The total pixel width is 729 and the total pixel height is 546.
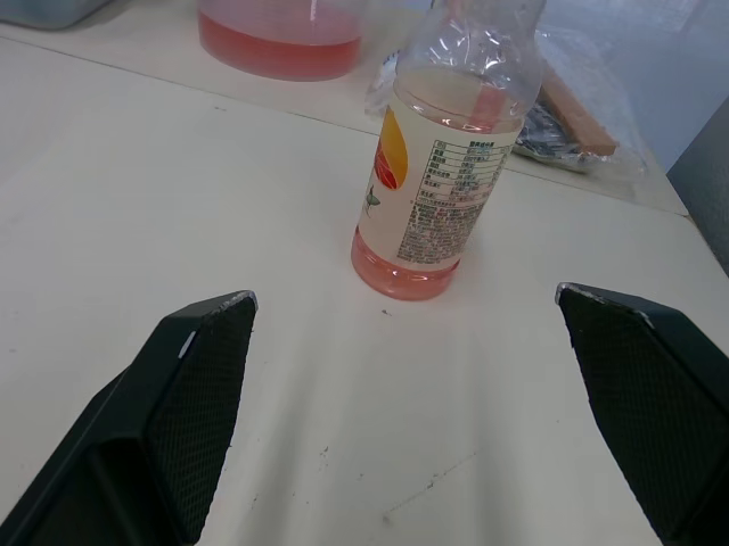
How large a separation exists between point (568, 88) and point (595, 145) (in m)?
0.089

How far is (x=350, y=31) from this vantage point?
42.7cm

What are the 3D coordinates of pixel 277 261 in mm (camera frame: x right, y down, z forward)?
(-49, -4, 249)

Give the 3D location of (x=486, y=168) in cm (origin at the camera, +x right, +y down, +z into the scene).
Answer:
(5.4, -4.4, 20.1)

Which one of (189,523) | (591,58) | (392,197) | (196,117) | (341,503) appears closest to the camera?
(189,523)

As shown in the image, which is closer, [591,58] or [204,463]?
[204,463]

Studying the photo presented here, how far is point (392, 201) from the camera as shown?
21.7 cm

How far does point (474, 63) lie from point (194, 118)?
0.233 m

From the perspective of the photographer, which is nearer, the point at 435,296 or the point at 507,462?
the point at 507,462

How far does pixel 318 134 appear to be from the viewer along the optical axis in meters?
0.354

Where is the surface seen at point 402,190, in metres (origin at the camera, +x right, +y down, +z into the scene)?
(0.017, -0.036, 0.211)

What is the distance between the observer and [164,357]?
0.066 m

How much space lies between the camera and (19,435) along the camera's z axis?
0.526 ft

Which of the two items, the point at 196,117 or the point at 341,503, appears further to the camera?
the point at 196,117

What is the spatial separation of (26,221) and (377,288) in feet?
0.620

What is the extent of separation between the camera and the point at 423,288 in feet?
0.802

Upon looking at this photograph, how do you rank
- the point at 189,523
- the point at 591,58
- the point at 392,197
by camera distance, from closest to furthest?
the point at 189,523 < the point at 392,197 < the point at 591,58

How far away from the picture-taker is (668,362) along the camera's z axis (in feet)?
0.217

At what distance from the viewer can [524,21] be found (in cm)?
17.7

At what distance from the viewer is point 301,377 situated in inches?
7.90

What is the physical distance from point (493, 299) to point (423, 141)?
0.109 meters

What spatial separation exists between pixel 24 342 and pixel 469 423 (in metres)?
0.194

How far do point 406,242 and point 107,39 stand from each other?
0.361m
